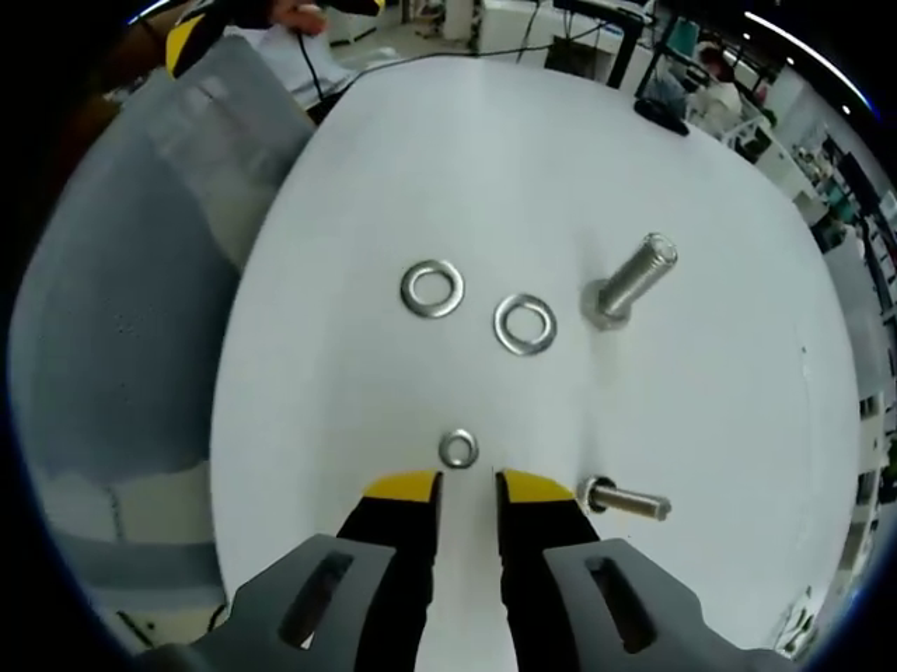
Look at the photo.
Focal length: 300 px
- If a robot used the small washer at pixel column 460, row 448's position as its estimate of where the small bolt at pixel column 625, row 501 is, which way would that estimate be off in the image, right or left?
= left
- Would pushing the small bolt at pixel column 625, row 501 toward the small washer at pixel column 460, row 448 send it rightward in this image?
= no
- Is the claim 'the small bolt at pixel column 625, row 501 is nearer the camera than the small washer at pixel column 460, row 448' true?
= yes
